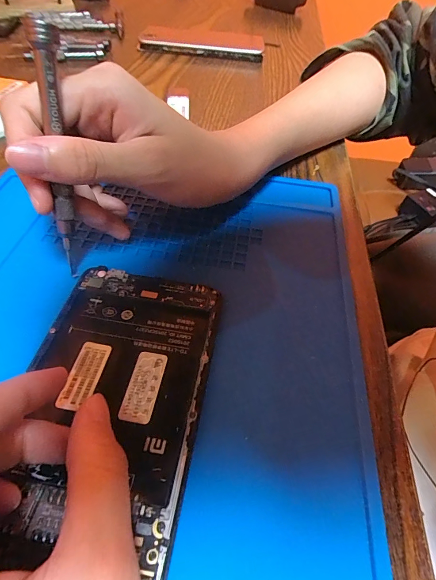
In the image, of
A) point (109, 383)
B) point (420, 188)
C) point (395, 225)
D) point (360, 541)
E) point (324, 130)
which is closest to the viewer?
point (360, 541)

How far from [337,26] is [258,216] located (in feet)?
2.583

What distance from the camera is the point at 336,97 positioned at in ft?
0.864

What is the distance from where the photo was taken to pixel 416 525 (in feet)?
0.400

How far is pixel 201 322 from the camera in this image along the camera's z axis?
164 mm

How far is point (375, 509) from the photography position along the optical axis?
12.2 cm

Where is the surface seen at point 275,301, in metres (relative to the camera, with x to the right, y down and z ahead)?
(0.030, 0.006, 0.182)

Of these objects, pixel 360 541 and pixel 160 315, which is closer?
pixel 360 541

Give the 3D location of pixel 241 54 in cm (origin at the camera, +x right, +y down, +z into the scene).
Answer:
(2.8, -28.5, 41.6)

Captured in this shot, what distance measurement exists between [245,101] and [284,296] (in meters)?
0.250

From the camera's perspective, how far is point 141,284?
0.577 feet

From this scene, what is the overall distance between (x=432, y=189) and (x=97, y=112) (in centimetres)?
80.0

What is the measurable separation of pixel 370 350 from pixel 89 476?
0.133 metres

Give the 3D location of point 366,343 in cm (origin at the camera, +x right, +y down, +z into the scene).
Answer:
(7.3, 2.6, 17.0)

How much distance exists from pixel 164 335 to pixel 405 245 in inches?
18.22

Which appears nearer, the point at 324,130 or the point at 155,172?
the point at 155,172

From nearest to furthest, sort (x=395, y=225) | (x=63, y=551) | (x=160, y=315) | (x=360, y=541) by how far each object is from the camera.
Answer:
(x=63, y=551)
(x=360, y=541)
(x=160, y=315)
(x=395, y=225)

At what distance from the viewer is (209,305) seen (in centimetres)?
17.0

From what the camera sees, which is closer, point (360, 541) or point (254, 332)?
point (360, 541)

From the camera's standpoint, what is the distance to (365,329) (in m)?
0.175

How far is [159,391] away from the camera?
0.463ft

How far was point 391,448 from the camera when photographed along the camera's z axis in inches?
5.44

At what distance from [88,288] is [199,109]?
0.234m
